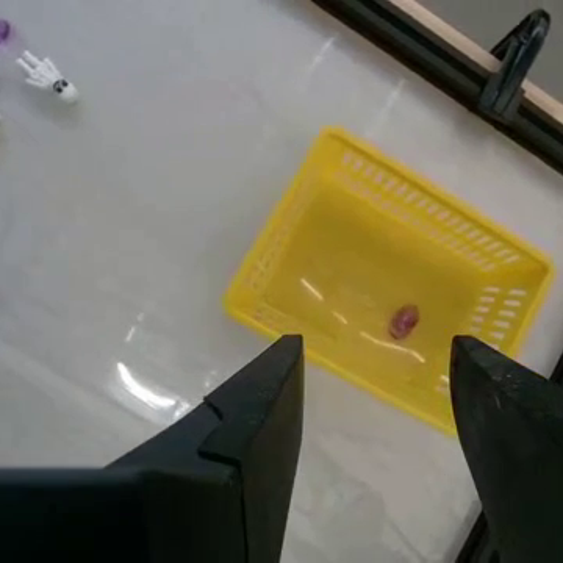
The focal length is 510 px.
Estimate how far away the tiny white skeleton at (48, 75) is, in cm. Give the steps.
Physical size ≈ 3.9 cm
Edges: (16, 60), (77, 89)
Apparent size = √((77 − 16)² + (89 − 60)²) = 68 px
Distance from the camera = focal length × physical size / apparent size = 510 × 3.9 / 68 = 29.2 cm
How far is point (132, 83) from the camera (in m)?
0.305
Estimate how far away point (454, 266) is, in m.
0.331
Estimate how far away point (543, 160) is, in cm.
35.3
